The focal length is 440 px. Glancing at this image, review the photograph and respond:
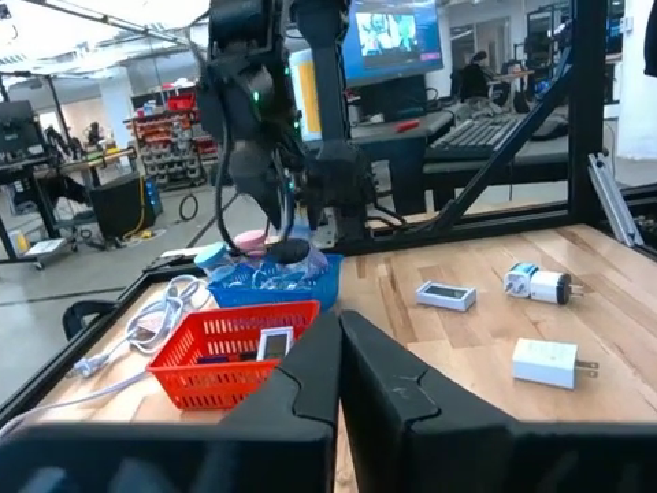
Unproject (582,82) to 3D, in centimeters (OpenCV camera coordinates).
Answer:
(36.2, -23.4, 65.8)

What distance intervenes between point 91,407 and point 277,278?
0.795 feet

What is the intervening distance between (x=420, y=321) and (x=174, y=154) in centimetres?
481.2

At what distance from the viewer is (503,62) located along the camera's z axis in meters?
4.475

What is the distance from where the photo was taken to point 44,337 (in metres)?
2.496

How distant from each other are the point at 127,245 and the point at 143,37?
2257 mm

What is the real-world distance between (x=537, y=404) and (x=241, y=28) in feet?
1.411

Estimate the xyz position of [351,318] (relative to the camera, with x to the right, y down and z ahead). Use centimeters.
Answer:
(0.5, 1.6, 10.1)

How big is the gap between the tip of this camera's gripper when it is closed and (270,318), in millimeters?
383

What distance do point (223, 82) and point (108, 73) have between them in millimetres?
5018

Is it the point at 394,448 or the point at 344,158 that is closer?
the point at 394,448

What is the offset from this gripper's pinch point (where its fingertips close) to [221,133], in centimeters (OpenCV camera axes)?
(-11.1, -13.4, 33.1)

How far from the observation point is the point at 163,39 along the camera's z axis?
4538mm

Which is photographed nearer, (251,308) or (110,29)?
(251,308)

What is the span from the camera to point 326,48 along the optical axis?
65.2cm

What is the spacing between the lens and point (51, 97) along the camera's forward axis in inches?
179.11

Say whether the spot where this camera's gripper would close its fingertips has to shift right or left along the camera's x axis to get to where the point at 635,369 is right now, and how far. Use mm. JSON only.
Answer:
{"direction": "right", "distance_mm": 255}

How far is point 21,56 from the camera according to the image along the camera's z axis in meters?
4.319

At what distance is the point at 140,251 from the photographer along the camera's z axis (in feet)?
12.236

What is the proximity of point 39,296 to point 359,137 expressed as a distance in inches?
120.61

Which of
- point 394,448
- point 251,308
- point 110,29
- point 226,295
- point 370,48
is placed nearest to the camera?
point 394,448

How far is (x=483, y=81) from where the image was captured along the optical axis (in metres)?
4.513

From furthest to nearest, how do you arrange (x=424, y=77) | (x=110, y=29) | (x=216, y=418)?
(x=110, y=29) > (x=424, y=77) > (x=216, y=418)

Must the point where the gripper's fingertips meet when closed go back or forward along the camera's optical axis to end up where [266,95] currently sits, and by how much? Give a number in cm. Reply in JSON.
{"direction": "forward", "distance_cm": 32.4}

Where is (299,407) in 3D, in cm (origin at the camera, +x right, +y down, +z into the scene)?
(-0.4, 2.2, 6.1)

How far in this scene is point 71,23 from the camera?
14.142 feet
